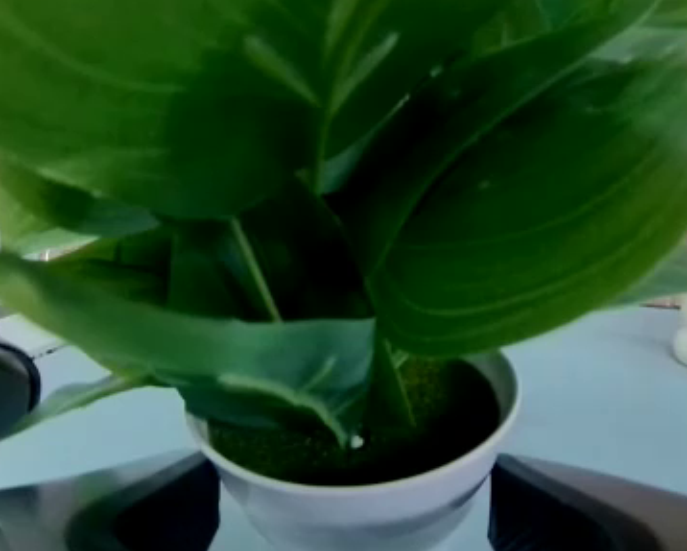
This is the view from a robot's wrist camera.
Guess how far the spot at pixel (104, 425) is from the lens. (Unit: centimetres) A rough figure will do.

I'd estimate 20 cm.

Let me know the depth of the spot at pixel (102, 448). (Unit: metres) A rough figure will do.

It's 0.17 m away.

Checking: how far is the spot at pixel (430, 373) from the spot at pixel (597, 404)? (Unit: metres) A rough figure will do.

~0.21 m

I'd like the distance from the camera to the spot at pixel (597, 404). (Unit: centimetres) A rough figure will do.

Close to 17 cm.

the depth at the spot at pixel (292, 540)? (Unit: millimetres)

53 mm.

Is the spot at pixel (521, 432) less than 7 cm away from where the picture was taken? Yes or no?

No

